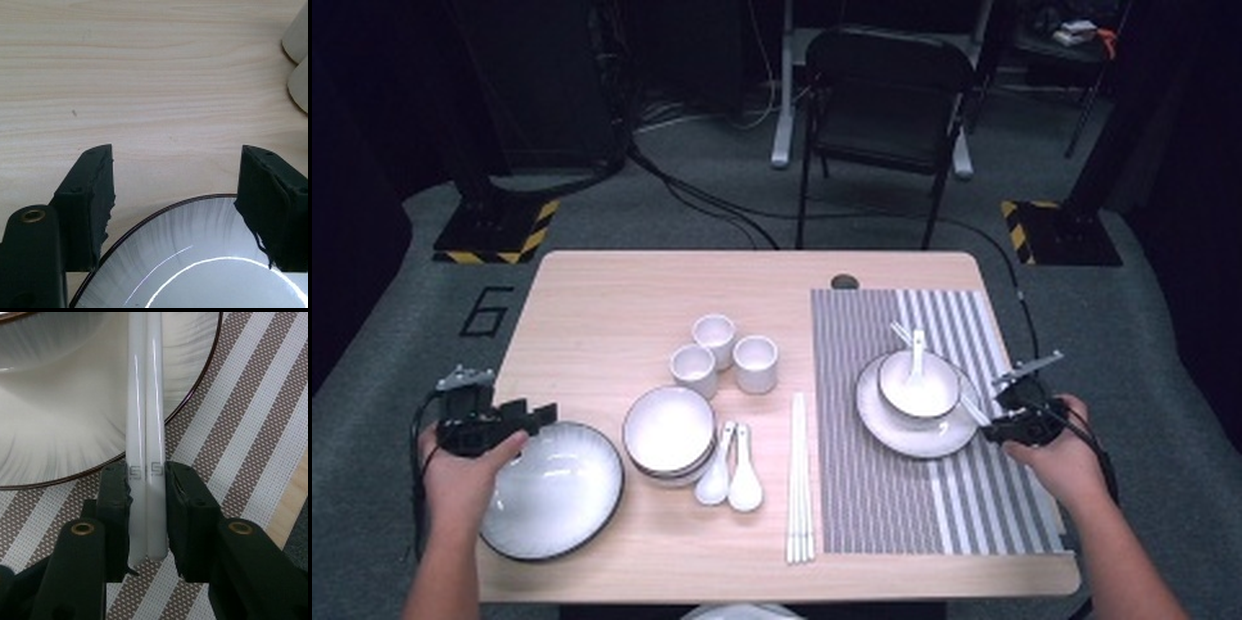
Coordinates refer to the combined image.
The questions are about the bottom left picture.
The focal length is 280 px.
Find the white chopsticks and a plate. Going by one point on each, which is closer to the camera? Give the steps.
White chopsticks: pixel (145, 396), depth ≈ 9.3 cm
Plate: pixel (44, 434), depth ≈ 13.3 cm
Compare the depths: 9.3 < 13.3
Closer to the camera: white chopsticks
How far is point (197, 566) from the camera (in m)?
0.08
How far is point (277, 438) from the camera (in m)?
0.15
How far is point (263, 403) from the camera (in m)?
0.15
